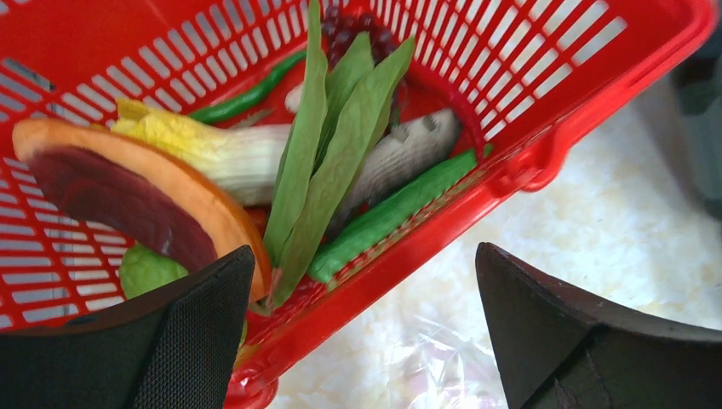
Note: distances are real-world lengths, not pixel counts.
As the crow flies, pixel [217, 60] to pixel [110, 265] is twenty-three centimetres.
As the crow flies, pixel [145, 175] to pixel [586, 204] is forty-five centimetres.
As the crow flies, pixel [480, 371] to pixel [36, 209] is forty-three centimetres.
Seen from the camera, pixel [145, 175] lies at a depth of twenty-nine centimetres.
Pixel [343, 216] has a depth from the camera of thirty-five centimetres.
The depth of pixel [586, 204] is forty-two centimetres.
From the lens, pixel [36, 209] is about thirty centimetres away.
